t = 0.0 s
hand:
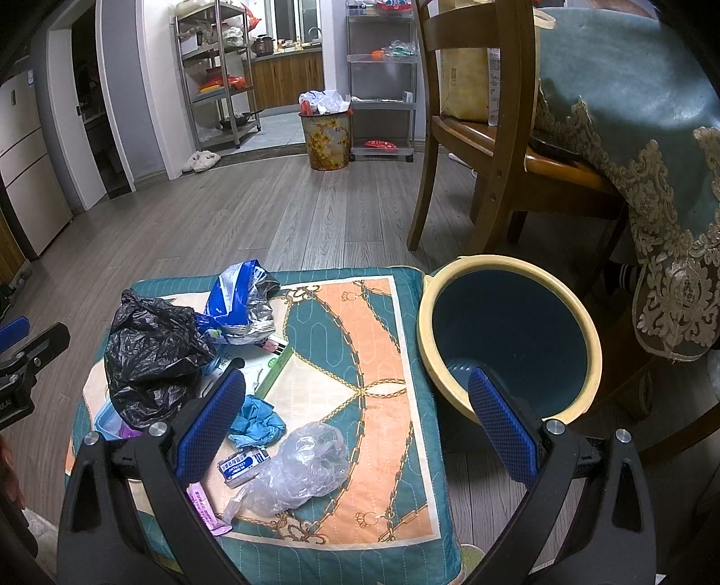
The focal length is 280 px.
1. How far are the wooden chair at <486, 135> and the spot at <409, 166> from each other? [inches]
Roughly 39.6 inches.
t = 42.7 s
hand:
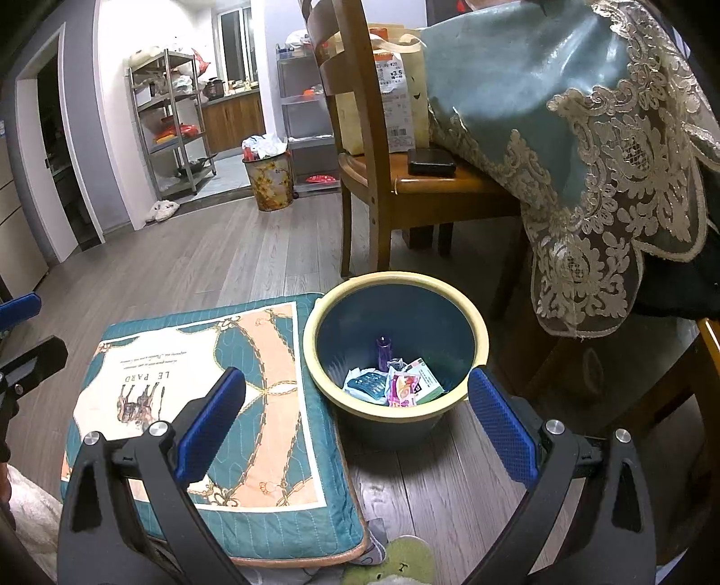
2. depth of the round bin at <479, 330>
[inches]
14.5 inches or so.
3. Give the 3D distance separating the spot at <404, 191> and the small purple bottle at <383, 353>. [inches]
Roughly 12.3 inches in a straight line.
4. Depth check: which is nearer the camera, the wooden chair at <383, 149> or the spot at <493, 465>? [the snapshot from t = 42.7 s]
That's the wooden chair at <383, 149>.
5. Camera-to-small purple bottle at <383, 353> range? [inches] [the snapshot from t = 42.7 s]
It's roughly 21.5 inches from the lens.
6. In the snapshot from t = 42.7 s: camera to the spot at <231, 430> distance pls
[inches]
Somewhere near 12.1 inches.
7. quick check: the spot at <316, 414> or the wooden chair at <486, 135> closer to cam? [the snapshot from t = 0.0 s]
Looks like the spot at <316, 414>.
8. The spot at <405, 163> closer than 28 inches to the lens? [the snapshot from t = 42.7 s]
Yes.
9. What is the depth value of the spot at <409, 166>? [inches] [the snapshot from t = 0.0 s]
Close to 50.6 inches.
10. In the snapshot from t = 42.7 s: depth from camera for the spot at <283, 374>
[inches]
Looks like 14.7 inches.
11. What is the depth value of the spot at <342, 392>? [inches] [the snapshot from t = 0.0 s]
Maybe 11.2 inches.
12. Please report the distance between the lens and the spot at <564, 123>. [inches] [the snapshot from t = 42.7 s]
Close to 7.5 inches.
